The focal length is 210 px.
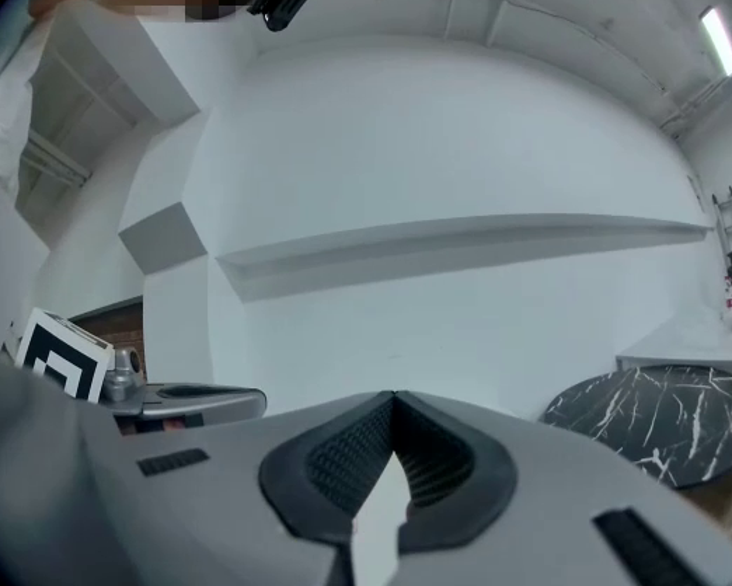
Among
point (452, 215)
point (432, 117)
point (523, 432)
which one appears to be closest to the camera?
point (523, 432)

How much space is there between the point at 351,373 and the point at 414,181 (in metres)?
0.725

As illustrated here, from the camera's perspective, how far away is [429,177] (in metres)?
0.671

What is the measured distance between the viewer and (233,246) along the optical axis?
69.3cm

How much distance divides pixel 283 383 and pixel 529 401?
1.001m

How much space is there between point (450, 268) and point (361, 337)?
0.432 meters

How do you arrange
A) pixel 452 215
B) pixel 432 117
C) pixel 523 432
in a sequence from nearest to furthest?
pixel 523 432 < pixel 452 215 < pixel 432 117

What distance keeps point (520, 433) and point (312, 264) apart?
829mm

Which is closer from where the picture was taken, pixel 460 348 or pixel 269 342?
pixel 460 348

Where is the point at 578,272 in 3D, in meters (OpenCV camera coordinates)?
(1.002, -0.098, 0.718)

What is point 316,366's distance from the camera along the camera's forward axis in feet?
2.528

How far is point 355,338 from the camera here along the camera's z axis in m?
0.772

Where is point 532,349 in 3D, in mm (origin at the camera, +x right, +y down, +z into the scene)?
(676, 238, 701)

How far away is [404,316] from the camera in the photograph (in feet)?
2.517

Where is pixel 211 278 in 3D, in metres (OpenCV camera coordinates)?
(-0.546, -0.051, 0.671)

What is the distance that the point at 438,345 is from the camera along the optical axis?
742 mm

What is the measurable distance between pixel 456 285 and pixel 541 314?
0.413 meters

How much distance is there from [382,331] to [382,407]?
2.234ft

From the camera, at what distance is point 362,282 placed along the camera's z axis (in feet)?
2.615

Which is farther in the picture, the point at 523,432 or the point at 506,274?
the point at 506,274

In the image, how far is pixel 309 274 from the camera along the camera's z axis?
819 millimetres

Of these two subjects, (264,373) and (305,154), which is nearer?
(305,154)

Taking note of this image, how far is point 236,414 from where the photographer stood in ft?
0.459
